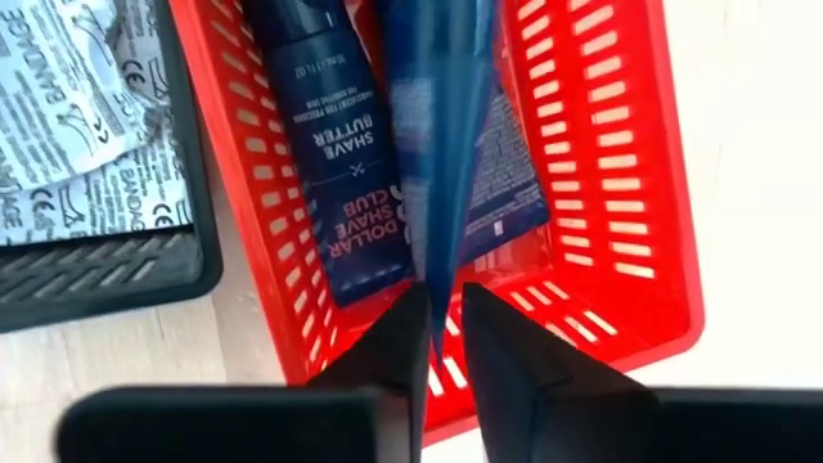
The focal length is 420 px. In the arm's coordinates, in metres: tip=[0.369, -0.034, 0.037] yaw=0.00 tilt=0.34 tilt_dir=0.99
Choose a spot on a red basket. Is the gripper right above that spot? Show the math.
Red basket: at (612, 296)
Going straight down, the gripper lands at: (412, 267)
Offset right in the picture: about 0.062 m
Offset up in the picture: about -0.006 m
Picture right, in the arm's axes = (cos(yaw), sin(yaw)) = (cos(0.00), sin(0.00)) = (1.000, 0.000)
Picture up, in the arm's axes = (-sin(yaw), cos(yaw)) = (0.000, 1.000)
Move = offset right * picture right + offset up * picture up = 0.062 * (1.000, 0.000) + (-0.006) * (0.000, 1.000) = (0.062, -0.006) m
Goal = tip + move = (0.369, -0.034) + (0.062, -0.006) = (0.431, -0.040) m
Distance to move = sqrt(0.062^2 + (-0.006)^2) = 0.062 m
Lined up (within 0.02 m)? 0.062 >= 0.02, so no
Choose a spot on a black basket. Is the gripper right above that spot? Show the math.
Black basket: at (86, 277)
Going straight down, the gripper lands at: (412, 267)
Offset right in the picture: about -0.090 m
Offset up in the picture: about 0.007 m, after correcting for the viewing angle (in raw pixels, the point is below the landing spot)
Picture right, in the arm's axes = (cos(yaw), sin(yaw)) = (cos(0.00), sin(0.00)) = (1.000, 0.000)
Picture up, in the arm's axes = (-sin(yaw), cos(yaw)) = (0.000, 1.000)
Move = offset right * picture right + offset up * picture up = -0.090 * (1.000, 0.000) + 0.007 * (0.000, 1.000) = (-0.090, 0.007) m
Goal = tip + move = (0.369, -0.034) + (-0.090, 0.007) = (0.279, -0.027) m
Distance to move = sqrt((-0.090)^2 + 0.007^2) = 0.090 m
Lined up (within 0.02 m)? 0.090 >= 0.02, so no
